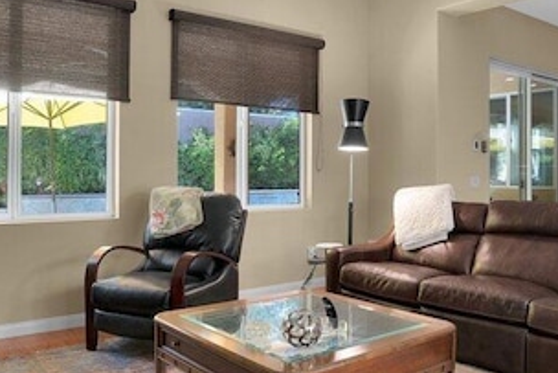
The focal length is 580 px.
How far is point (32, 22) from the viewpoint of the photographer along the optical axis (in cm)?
398

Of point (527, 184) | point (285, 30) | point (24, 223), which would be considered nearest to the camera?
point (24, 223)

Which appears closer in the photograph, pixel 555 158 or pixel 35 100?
pixel 35 100

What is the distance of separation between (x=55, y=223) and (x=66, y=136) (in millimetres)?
662

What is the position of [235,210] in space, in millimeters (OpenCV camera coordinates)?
(-312, 172, 4118)

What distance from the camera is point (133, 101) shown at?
4.47m

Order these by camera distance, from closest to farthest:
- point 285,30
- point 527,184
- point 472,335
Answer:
point 472,335, point 285,30, point 527,184

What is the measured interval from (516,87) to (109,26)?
485 cm

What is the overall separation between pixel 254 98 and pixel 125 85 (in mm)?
1231

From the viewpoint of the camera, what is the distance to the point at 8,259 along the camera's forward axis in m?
3.94

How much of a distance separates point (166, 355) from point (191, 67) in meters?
2.80

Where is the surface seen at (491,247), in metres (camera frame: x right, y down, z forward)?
(1.46, 0.42, 3.98)

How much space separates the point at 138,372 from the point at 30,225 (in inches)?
56.9

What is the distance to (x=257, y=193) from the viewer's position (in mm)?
5391

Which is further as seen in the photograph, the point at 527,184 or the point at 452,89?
the point at 527,184

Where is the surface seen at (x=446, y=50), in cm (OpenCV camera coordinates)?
(159, -129, 549)

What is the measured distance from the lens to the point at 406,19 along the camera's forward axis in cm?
568

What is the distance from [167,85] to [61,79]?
0.86 m

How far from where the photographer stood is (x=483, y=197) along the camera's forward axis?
598 centimetres

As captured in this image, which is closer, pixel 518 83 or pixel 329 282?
pixel 329 282

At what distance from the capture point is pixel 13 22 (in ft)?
12.8

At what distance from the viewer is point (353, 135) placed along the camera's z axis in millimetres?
5143

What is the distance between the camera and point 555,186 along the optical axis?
7.27 metres
